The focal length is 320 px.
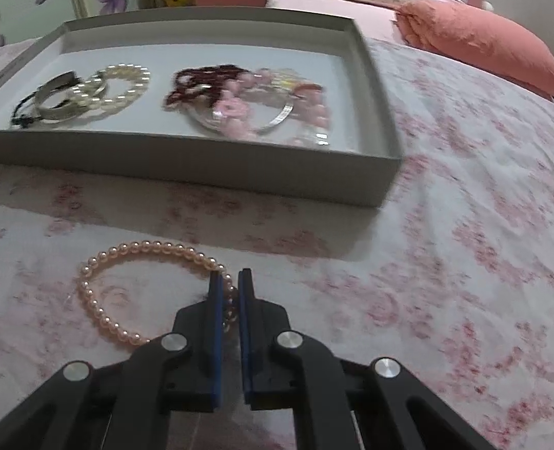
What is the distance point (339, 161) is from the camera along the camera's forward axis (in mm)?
132

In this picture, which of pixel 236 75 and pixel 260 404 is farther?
pixel 236 75

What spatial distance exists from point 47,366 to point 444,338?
17.0 centimetres

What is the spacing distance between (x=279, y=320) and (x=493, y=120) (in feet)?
0.888

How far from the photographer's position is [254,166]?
140 millimetres

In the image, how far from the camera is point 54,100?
20.0 cm

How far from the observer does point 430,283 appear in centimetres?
13.5

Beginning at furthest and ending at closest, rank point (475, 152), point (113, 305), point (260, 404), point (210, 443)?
point (475, 152) → point (113, 305) → point (210, 443) → point (260, 404)

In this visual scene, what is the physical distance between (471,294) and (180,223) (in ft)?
0.484

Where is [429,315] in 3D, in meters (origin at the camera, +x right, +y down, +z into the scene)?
(0.069, 0.041, 0.126)

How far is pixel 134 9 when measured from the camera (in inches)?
60.25

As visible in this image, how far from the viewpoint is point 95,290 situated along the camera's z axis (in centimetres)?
12.0

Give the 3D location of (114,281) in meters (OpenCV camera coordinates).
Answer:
(-0.071, 0.026, 0.124)

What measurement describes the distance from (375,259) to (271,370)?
84 mm

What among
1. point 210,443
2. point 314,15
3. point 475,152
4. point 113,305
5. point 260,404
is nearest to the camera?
point 260,404

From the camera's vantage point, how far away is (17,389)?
86 millimetres

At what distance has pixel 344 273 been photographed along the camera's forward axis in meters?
0.136

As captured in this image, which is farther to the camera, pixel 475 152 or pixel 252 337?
pixel 475 152

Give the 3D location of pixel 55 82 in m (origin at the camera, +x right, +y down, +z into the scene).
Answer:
(-0.187, -0.122, 0.201)

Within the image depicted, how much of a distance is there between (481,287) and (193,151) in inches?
6.21

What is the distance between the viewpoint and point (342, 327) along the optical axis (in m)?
0.122

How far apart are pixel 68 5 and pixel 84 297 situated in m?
1.605

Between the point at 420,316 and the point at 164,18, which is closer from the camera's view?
the point at 420,316
